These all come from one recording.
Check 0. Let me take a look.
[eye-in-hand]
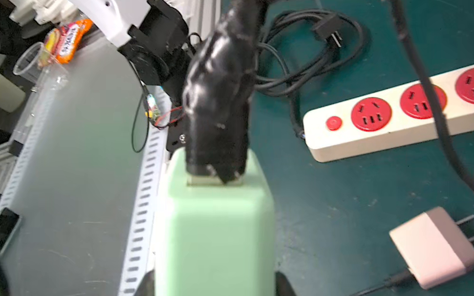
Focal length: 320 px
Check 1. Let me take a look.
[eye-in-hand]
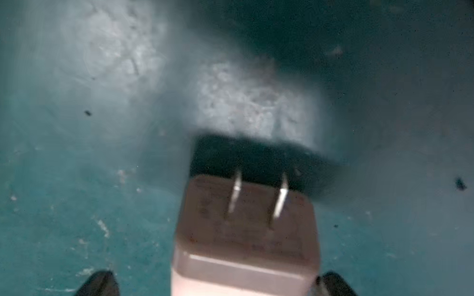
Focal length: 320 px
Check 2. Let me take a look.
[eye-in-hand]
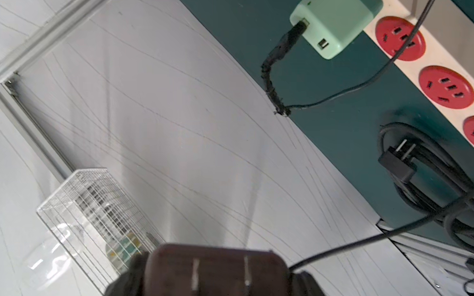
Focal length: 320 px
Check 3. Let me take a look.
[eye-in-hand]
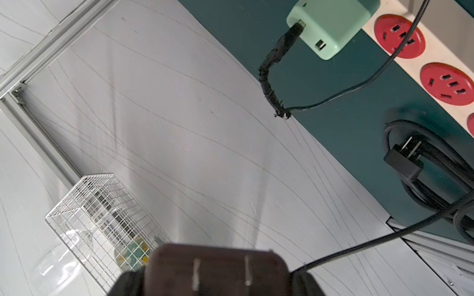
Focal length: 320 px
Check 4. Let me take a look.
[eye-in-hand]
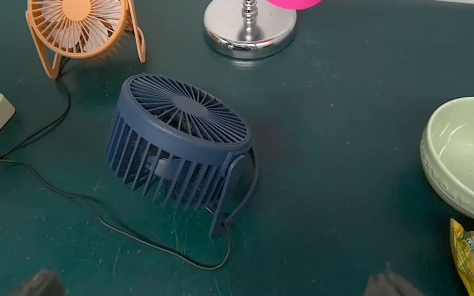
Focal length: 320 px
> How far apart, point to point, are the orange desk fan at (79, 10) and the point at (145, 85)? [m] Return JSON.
{"estimate_m": 0.201}
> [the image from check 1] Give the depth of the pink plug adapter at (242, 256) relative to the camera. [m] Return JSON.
{"estimate_m": 0.091}
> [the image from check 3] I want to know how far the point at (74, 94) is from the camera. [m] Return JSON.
{"estimate_m": 0.655}
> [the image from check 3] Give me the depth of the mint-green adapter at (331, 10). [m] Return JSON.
{"estimate_m": 0.207}
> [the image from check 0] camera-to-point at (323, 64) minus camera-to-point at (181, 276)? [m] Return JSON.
{"estimate_m": 0.335}
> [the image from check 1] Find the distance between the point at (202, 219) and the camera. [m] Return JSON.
{"estimate_m": 0.094}
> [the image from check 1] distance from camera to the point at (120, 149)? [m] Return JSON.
{"estimate_m": 0.103}
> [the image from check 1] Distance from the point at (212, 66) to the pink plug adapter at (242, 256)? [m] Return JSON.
{"estimate_m": 0.048}
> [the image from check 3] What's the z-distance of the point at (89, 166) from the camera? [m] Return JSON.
{"estimate_m": 0.651}
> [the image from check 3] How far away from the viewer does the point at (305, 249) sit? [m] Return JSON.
{"estimate_m": 0.673}
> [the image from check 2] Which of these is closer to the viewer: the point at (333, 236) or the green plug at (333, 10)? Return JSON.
{"estimate": "green plug at (333, 10)"}
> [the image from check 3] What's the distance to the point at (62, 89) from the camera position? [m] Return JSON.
{"estimate_m": 0.654}
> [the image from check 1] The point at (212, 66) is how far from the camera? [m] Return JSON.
{"estimate_m": 0.084}
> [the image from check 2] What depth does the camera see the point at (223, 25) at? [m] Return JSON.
{"estimate_m": 0.542}
